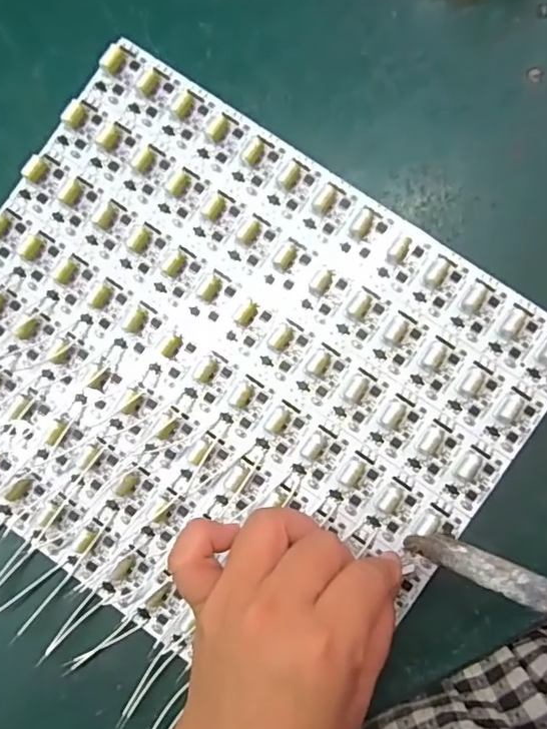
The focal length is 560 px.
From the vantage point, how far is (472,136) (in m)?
0.302

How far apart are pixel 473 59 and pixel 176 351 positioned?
0.699 feet

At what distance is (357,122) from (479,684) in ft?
0.949

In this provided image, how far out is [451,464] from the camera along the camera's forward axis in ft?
0.887

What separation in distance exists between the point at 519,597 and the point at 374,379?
0.122 meters

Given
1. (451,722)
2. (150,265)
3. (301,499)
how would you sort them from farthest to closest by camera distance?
(150,265), (301,499), (451,722)

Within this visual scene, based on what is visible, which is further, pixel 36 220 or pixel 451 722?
pixel 36 220

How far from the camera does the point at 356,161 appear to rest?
0.305 m

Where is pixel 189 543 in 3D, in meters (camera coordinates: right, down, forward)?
(-0.034, 0.076, 0.223)

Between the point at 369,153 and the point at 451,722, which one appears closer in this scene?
the point at 451,722

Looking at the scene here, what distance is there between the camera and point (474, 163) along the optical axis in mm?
299

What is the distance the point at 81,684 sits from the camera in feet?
0.874

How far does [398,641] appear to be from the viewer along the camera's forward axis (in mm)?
257

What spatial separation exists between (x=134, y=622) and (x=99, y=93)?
10.87 inches

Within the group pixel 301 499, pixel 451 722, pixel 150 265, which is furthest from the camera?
pixel 150 265

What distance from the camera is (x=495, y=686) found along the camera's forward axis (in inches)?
9.60

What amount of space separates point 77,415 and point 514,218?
24.4cm

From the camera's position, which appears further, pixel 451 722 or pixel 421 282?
pixel 421 282

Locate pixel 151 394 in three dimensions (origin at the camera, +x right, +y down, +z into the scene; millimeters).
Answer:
(-62, 19, 290)

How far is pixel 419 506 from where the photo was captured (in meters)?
0.267

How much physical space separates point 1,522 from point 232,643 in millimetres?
153

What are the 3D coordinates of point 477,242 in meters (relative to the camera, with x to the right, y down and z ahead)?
(0.104, -0.058, 0.291)

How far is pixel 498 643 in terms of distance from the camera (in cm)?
25.2
